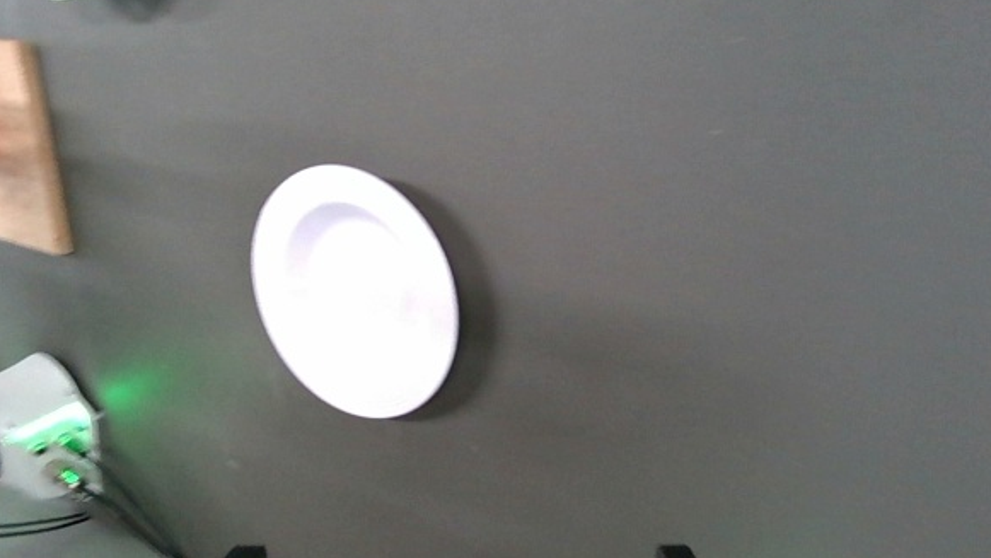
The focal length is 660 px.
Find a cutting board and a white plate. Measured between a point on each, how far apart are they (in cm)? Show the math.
Cutting board: pixel (4, 195), depth: about 82.1 cm
White plate: pixel (353, 280), depth: about 58.6 cm
Difference across the image: about 50.7 cm
Depth difference = 82.1 - 58.6 = 23.5 cm
Distance = sqrt(difference across the image^2 + depth difference^2) = sqrt(50.7^2 + 23.5^2) = 55.9 cm
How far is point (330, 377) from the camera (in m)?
0.608
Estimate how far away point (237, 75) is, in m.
0.588
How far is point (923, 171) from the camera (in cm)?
36.6
